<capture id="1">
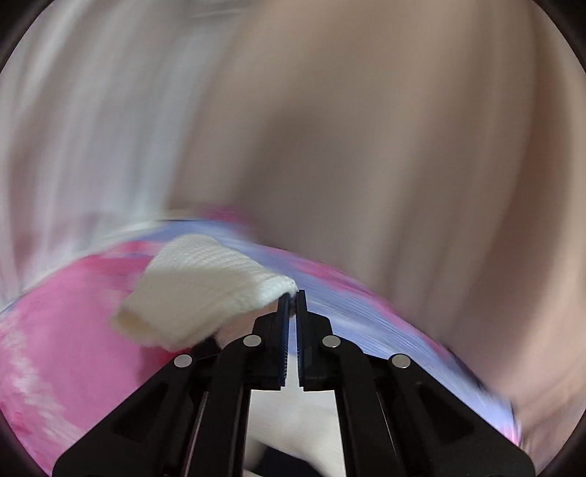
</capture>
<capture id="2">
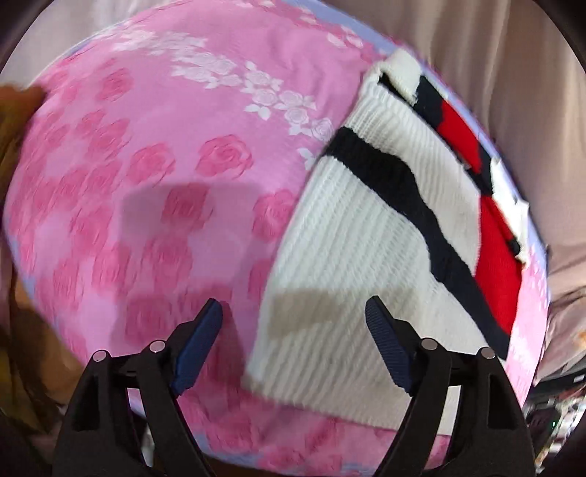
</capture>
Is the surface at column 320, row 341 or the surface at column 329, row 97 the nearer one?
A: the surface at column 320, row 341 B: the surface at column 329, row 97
A

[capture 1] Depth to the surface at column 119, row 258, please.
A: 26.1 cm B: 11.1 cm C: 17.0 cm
A

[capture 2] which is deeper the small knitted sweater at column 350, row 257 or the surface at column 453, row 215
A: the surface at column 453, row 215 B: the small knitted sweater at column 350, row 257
A

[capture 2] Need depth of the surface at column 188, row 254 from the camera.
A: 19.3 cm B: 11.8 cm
B

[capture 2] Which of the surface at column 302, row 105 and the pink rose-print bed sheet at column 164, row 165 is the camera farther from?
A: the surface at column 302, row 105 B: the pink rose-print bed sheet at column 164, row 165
A

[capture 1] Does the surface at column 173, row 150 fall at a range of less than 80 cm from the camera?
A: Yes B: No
A

